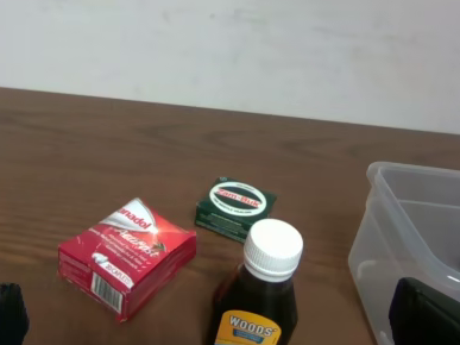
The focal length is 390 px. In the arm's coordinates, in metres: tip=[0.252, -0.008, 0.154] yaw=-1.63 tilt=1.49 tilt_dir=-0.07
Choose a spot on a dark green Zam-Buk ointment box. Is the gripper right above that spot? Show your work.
Dark green Zam-Buk ointment box: pixel (237, 204)
Going straight down, the gripper lands: below the picture
Gap right in the picture ≈ 0.056 m
Gap up in the picture ≈ 0.235 m
Picture right, in the arm's axes = (cos(yaw), sin(yaw)) = (cos(-1.63), sin(-1.63)) = (-0.059, -0.998)
Picture up, in the arm's axes = (-sin(yaw), cos(yaw)) = (0.998, -0.059)
Move = gap right × picture right + gap up × picture up = 0.056 × (-0.059, -0.998) + 0.235 × (0.998, -0.059) = (0.231, -0.070) m
Target = tip + move = (0.252, -0.008) + (0.231, -0.070) = (0.483, -0.078) m
Distance to move = √(0.231² + (-0.070)²) = 0.241 m
Lined up (within 0.02 m)? 0.241 ≥ 0.02, so no
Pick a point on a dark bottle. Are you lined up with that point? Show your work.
Dark bottle: pixel (252, 322)
Going straight down, the gripper lands: below the picture
Gap right in the picture ≈ 0.047 m
Gap up in the picture ≈ 0.080 m
Picture right, in the arm's axes = (cos(yaw), sin(yaw)) = (cos(-1.63), sin(-1.63)) = (-0.059, -0.998)
Picture up, in the arm's axes = (-sin(yaw), cos(yaw)) = (0.998, -0.059)
Move = gap right × picture right + gap up × picture up = 0.047 × (-0.059, -0.998) + 0.080 × (0.998, -0.059) = (0.077, -0.052) m
Target = tip + move = (0.252, -0.008) + (0.077, -0.052) = (0.329, -0.060) m
Distance to move = √(0.077² + (-0.052)²) = 0.093 m
Lined up (within 0.02 m)? 0.093 ≥ 0.02, so no
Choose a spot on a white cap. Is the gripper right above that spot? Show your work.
White cap: pixel (273, 244)
Going straight down, the gripper lands: below the picture
Gap right in the picture ≈ 0.048 m
Gap up in the picture ≈ 0.089 m
Picture right, in the arm's axes = (cos(yaw), sin(yaw)) = (cos(-1.63), sin(-1.63)) = (-0.059, -0.998)
Picture up, in the arm's axes = (-sin(yaw), cos(yaw)) = (0.998, -0.059)
Move = gap right × picture right + gap up × picture up = 0.048 × (-0.059, -0.998) + 0.089 × (0.998, -0.059) = (0.086, -0.053) m
Target = tip + move = (0.252, -0.008) + (0.086, -0.053) = (0.338, -0.061) m
Distance to move = √(0.086² + (-0.053)²) = 0.101 m
Lined up (within 0.02 m)? 0.101 ≥ 0.02, so no
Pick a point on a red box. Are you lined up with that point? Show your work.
Red box: pixel (120, 259)
Going straight down, the gripper lands: below the picture
Gap right in the picture ≈ -0.038 m
Gap up in the picture ≈ 0.140 m
Picture right, in the arm's axes = (cos(yaw), sin(yaw)) = (cos(-1.63), sin(-1.63)) = (-0.059, -0.998)
Picture up, in the arm's axes = (-sin(yaw), cos(yaw)) = (0.998, -0.059)
Move = gap right × picture right + gap up × picture up = -0.038 × (-0.059, -0.998) + 0.140 × (0.998, -0.059) = (0.142, 0.030) m
Target = tip + move = (0.252, -0.008) + (0.142, 0.030) = (0.394, 0.022) m
Distance to move = √(0.142² + 0.030²) = 0.145 m
Lined up (within 0.02 m)? 0.145 ≥ 0.02, so no
